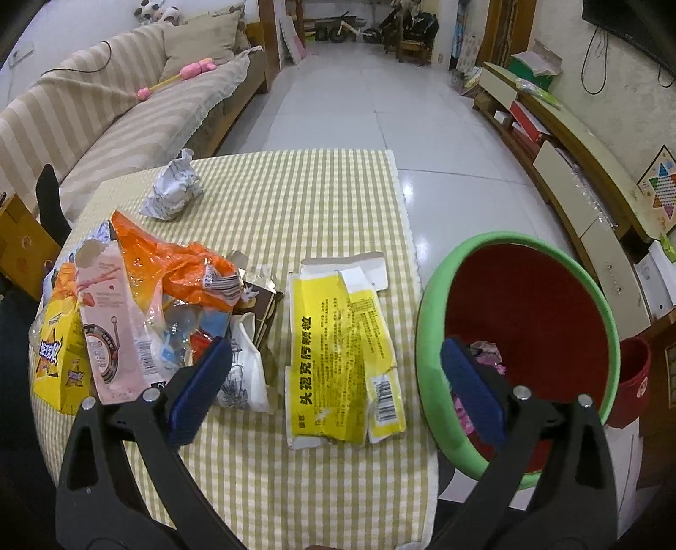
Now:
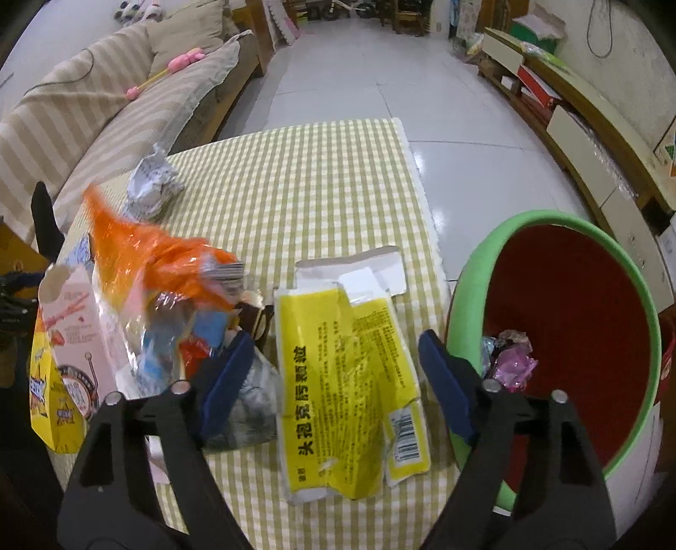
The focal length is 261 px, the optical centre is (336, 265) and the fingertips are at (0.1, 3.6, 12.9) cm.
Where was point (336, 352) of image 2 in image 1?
[334, 320]
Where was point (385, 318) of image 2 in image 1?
[371, 304]
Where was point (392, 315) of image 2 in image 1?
[376, 303]
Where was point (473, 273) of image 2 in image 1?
[438, 278]
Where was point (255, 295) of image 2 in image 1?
[269, 282]
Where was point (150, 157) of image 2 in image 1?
[179, 160]
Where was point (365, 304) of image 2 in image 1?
[356, 293]
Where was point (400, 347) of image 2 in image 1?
[381, 327]
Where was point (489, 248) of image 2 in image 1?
[454, 258]
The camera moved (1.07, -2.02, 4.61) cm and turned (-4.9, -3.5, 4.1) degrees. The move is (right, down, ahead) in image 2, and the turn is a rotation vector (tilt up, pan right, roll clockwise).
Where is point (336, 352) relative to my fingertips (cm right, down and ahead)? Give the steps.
In image 1: (334, 320)
Lens distortion: small
Corrected for the turn = (334, 320) rotated by (4.9, 3.5, -4.1) degrees = (353, 297)
Parallax in y = 297 − 352 = -55 px
Pixels from centre = 297 − 265 = 32 px
Depth = (focal length × move down − pixels from centre × move ahead) ÷ parallax = (261 × (-2.02) − 32 × 4.61) ÷ (-55) = (-527.22 − 147.52) ÷ (-55) = -674.74 ÷ (-55) = 12.3 cm
Right of the camera = (x − centre x) × depth ÷ focal length = (336 − 336) × 12.3 ÷ 261 = 0.0 cm
Down from the camera = (y − centre y) × depth ÷ focal length = (352 − 265) × 12.3 ÷ 261 = 4.1 cm
Offset = (right, down, depth) − fingertips = (0.0, 4.1, 12.3) − (0.1, 3.6, 12.9) = (-0.1, 0.5, -0.6) cm
If I closed now, would that point be between the fingertips? yes
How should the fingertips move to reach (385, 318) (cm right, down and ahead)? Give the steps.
In image 1: (371, 304)
Lens distortion: small
Corrected for the turn = (371, 304) rotated by (4.9, 3.5, -4.1) degrees = (389, 279)
Parallax in y = 279 − 318 = -39 px
Pixels from centre = 279 − 265 = 14 px
Depth = (focal length × move down − pixels from centre × move ahead) ÷ parallax = (261 × (-2.02) − 14 × 4.61) ÷ (-39) = (-527.22 − 64.54) ÷ (-39) = -591.76 ÷ (-39) = 15.2 cm
Right of the camera = (x − centre x) × depth ÷ focal length = (385 − 336) × 15.2 ÷ 261 = 2.9 cm
Down from the camera = (y − centre y) × depth ÷ focal length = (318 − 265) × 15.2 ÷ 261 = 3.1 cm
Offset = (right, down, depth) − fingertips = (2.9, 3.1, 15.2) − (0.1, 3.6, 12.9) = (2.8, -0.5, 2.3) cm
If I closed now, would that point be between the fingertips? no
